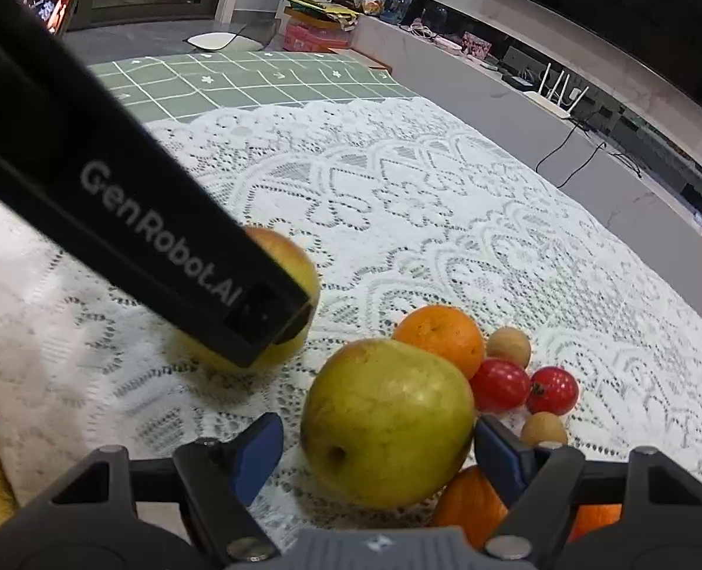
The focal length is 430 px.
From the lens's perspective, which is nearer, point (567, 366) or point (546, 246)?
point (567, 366)

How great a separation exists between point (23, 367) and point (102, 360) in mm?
41

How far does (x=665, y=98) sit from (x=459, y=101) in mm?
888

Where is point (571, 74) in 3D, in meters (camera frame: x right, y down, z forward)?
(0.924, -0.926, 1.563)

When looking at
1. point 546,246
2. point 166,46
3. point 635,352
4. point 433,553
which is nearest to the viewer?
point 433,553

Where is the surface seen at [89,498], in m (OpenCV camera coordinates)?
(-0.051, 0.040, 0.066)

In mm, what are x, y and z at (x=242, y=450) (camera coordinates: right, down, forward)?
(-28, 42, 105)

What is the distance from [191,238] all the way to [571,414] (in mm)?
248

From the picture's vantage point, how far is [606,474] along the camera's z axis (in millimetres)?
75

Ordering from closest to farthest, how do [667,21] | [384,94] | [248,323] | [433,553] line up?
[433,553], [248,323], [384,94], [667,21]

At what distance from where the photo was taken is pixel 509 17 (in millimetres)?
1661

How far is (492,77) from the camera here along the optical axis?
160.5 centimetres

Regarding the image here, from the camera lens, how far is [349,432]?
0.432ft

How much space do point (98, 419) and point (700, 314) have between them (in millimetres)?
1813

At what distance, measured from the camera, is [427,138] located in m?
0.480

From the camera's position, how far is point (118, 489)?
6.5 centimetres

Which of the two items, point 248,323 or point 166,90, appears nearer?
point 248,323

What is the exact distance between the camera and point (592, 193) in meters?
1.472

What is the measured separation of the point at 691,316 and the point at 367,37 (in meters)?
2.005

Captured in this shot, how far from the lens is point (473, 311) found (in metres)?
0.275

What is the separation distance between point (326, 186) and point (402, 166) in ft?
0.345

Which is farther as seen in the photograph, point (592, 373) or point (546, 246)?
point (546, 246)

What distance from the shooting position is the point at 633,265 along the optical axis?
0.436m
